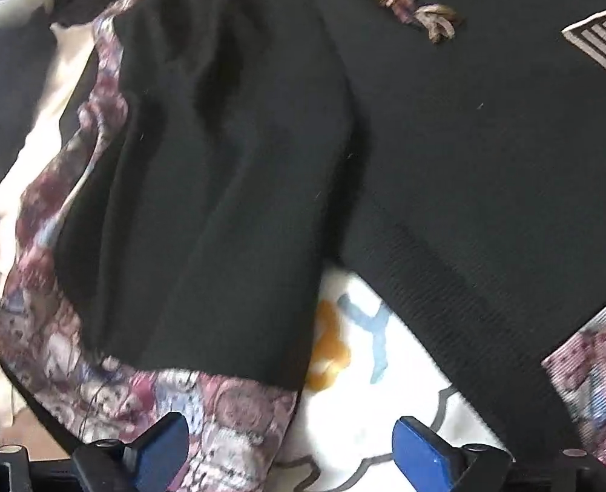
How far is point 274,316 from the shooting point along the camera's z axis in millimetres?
199

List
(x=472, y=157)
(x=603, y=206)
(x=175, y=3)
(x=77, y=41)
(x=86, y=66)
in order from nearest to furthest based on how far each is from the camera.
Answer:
1. (x=603, y=206)
2. (x=472, y=157)
3. (x=175, y=3)
4. (x=86, y=66)
5. (x=77, y=41)

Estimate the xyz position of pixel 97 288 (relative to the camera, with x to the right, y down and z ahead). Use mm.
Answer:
(-133, 24, 269)

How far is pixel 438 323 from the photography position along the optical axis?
0.17 meters

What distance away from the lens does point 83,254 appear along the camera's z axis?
0.929 ft

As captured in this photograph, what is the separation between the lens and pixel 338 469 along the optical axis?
17.4 centimetres

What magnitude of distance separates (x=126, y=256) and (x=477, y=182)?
0.679 feet

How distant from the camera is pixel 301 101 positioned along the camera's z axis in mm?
249

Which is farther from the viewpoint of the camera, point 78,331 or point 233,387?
point 78,331

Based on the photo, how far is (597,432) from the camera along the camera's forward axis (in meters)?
0.13

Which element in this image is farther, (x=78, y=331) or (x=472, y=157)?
(x=78, y=331)

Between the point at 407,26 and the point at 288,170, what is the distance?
12.3cm

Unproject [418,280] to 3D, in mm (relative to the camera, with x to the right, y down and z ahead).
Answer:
(48, 14, 182)

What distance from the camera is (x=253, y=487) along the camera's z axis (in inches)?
6.87

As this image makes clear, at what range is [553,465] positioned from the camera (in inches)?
2.94

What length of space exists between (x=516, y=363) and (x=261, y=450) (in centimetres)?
11.3

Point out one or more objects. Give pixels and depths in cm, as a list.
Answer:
- black shorts (424, 160): 20.6 cm

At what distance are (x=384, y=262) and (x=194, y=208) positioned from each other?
0.393 feet
